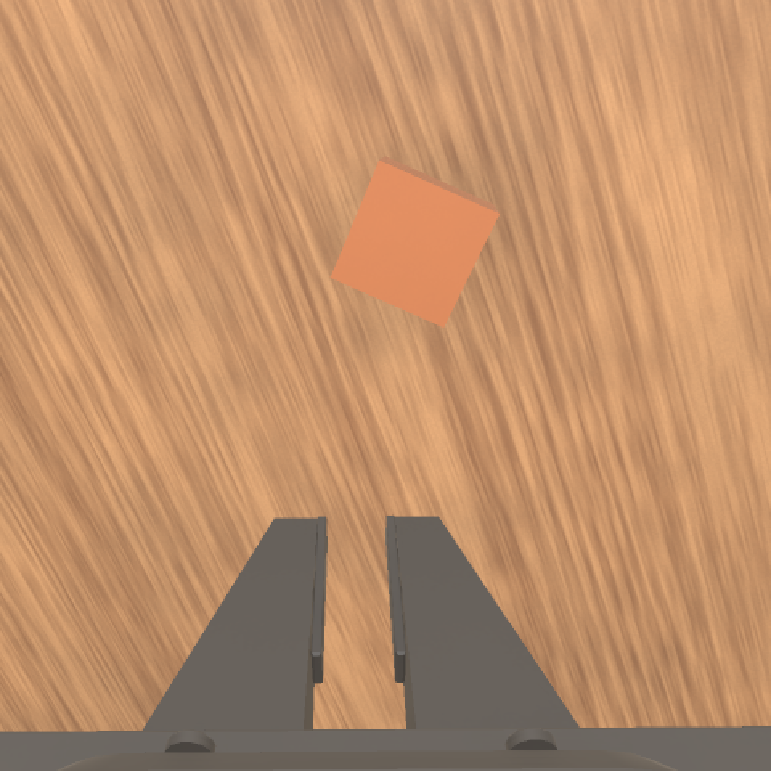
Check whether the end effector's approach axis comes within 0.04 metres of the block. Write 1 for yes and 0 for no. 1
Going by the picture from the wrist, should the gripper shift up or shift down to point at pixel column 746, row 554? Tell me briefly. Move down in the image.
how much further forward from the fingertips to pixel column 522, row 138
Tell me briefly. Approximately 0.129 metres.
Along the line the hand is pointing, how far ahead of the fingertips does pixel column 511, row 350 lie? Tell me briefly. 0.117 metres in the pointing direction.
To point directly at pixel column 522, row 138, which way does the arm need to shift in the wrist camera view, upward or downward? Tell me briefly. Camera frame says up.
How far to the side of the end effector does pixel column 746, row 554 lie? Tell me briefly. Around 0.137 metres right.
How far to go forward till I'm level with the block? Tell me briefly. That'd be 0.104 metres.
